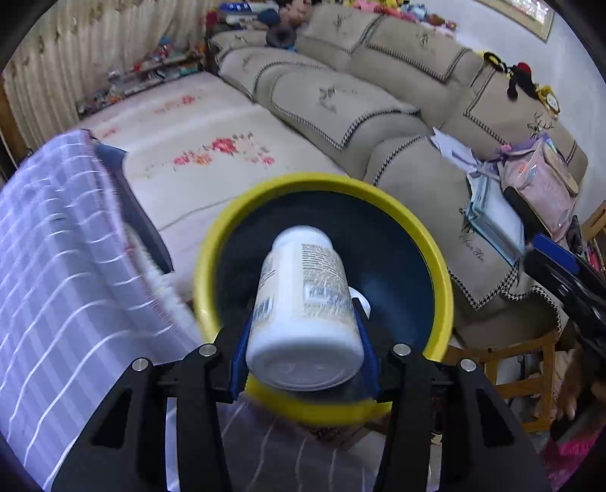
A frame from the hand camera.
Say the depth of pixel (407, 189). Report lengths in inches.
28.6 in
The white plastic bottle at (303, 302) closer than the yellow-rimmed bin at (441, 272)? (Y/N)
Y
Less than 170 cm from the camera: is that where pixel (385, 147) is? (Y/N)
Y
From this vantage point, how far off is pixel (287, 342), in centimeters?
7.9 cm
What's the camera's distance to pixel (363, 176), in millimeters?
915 mm
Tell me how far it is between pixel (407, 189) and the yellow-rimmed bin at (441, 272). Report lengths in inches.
23.9 in
